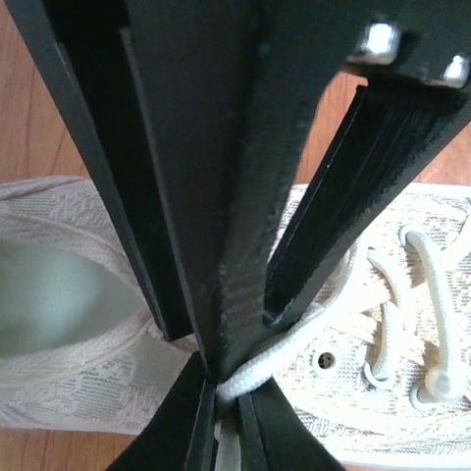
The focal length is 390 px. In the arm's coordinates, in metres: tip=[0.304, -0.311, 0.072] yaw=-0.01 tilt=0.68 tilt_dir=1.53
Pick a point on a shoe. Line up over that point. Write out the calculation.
Shoe: pixel (36, 336)
Where the gripper would land: (226, 375)
Gap right in the picture ≈ -0.058 m
Gap up in the picture ≈ 0.009 m
Picture right, in the arm's axes = (cos(yaw), sin(yaw)) = (cos(-0.01), sin(-0.01)) = (1.000, -0.010)
Picture up, in the arm's axes = (-sin(yaw), cos(yaw)) = (0.010, 1.000)
Move = gap right × picture right + gap up × picture up = -0.058 × (1.000, -0.010) + 0.009 × (0.010, 1.000) = (-0.058, 0.010) m
Target = tip + move = (0.304, -0.311) + (-0.058, 0.010) = (0.246, -0.301) m
Length of the move = √((-0.058)² + 0.010²) = 0.059 m
Lined up before the move (within 0.02 m)? 0.059 ≥ 0.02, so no
